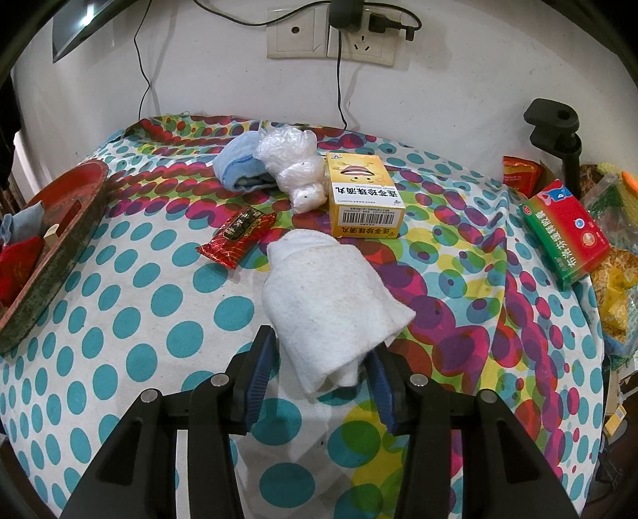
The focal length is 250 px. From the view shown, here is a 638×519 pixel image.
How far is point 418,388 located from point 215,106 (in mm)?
442

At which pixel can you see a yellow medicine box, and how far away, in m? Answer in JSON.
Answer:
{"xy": [363, 195], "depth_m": 0.164}

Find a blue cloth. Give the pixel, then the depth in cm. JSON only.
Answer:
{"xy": [237, 165], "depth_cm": 18.4}

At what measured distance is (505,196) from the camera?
22.2 centimetres

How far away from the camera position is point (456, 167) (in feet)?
0.92

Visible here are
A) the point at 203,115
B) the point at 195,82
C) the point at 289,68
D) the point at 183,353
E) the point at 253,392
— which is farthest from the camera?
the point at 203,115

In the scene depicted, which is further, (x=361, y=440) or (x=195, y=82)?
(x=195, y=82)

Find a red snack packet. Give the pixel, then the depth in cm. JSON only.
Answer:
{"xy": [237, 235], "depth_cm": 15.4}

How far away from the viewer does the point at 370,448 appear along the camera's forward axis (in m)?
0.09

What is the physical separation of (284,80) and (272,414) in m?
0.38

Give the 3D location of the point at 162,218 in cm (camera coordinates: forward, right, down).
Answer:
(19.1, -14.5, -4.8)

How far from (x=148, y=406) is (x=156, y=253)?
5.62 inches

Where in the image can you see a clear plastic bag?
(293, 163)

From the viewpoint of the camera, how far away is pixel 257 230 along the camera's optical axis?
0.544 feet

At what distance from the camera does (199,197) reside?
0.21 m

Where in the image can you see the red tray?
(60,243)

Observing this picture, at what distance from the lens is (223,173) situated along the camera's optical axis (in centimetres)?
18.6

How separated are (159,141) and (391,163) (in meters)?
0.38

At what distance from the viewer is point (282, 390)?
11.0 centimetres

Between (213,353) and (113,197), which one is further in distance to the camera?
(113,197)

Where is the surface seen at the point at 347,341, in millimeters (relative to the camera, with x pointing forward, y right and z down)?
(82, 10, 24)

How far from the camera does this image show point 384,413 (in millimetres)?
71

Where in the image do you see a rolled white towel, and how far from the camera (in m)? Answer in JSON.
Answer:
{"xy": [327, 295], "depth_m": 0.092}
